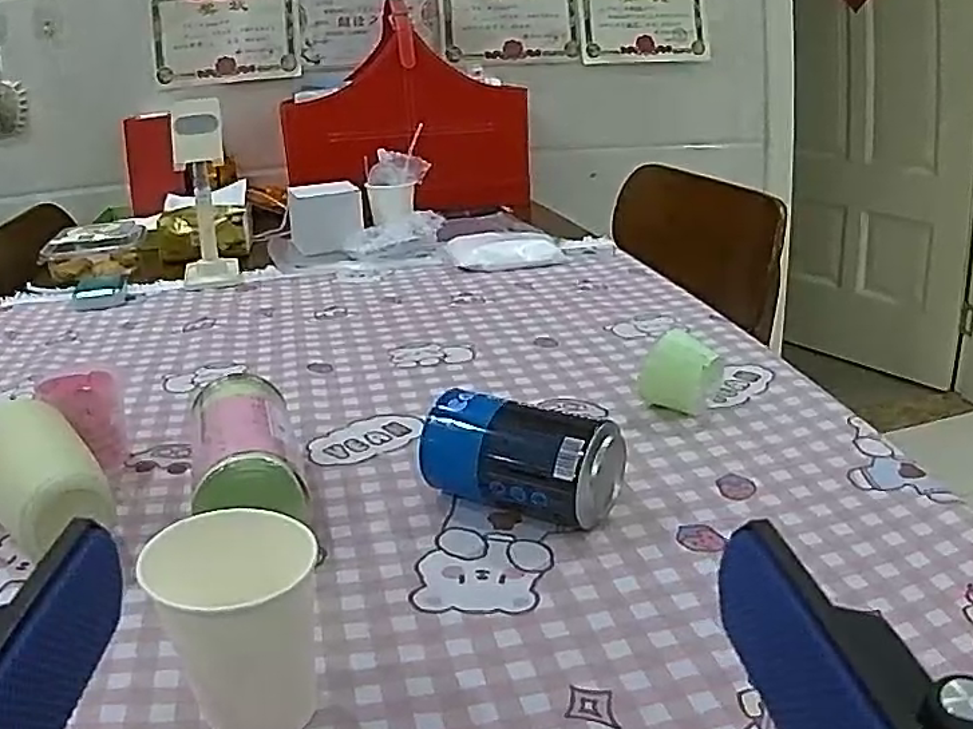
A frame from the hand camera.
Q1. how wide the can at (x=542, y=463) is, in centimetres?
A1. approx. 5.9 centimetres

Q2. Estimate the distance between the camera and the white paper cup at (x=230, y=578). (Unit: centimetres)
A2. approx. 34.0 centimetres

Q3. Quick question, how long is the can at (x=542, y=463), in centimetres?
A3. approx. 12.0 centimetres

Q4. How far is the can at (x=542, y=463) to the white paper cup at (x=230, y=578), in centimetres?
A4. approx. 18.9 centimetres

Q5. How far into the scene is the can at (x=542, y=463), counting from the camera, in centimetres?
A5. approx. 45.0 centimetres

